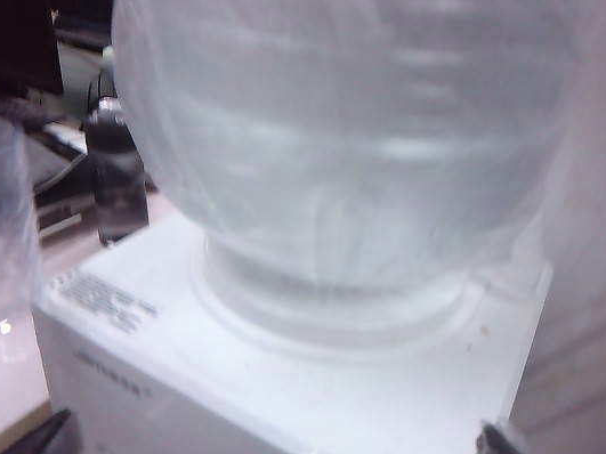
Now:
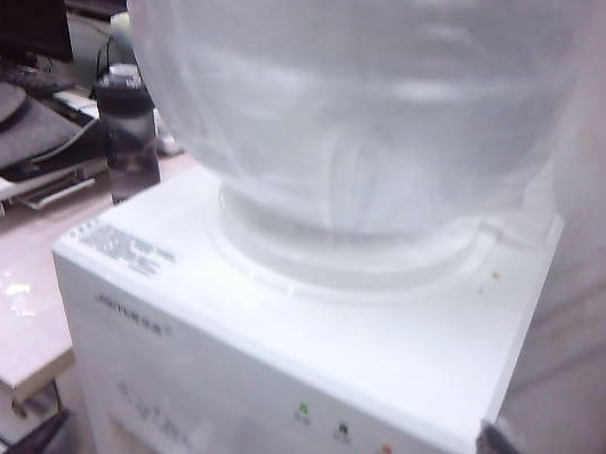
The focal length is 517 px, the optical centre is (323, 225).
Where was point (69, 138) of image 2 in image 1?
[56, 173]
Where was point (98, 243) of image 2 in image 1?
[78, 296]
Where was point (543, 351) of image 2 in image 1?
[536, 401]
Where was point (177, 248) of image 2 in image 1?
[159, 301]
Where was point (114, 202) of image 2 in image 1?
[101, 241]
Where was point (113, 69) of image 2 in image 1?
[103, 103]
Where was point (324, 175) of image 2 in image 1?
[308, 230]
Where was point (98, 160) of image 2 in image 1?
[86, 196]
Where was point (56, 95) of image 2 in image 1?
[46, 127]
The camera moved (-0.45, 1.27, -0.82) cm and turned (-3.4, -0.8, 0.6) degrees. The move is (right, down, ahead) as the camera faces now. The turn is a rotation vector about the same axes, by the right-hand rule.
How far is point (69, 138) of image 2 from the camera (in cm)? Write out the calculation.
Match in image 1: (56, 173)
Lens distortion: small
Without the rotation = (56, 173) rotated by (3.4, 0.8, -0.6) degrees = (62, 145)
Disparity in x = 62 - 69 = -7 px, too small to triangulate
Depth ~ 79.5 cm
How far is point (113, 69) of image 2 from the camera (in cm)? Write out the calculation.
Match in image 1: (103, 103)
Lens distortion: small
Without the rotation = (103, 103) rotated by (3.4, 0.8, -0.6) degrees = (107, 73)
Disparity in x = 107 - 113 = -6 px, too small to triangulate
Depth ~ 71.9 cm
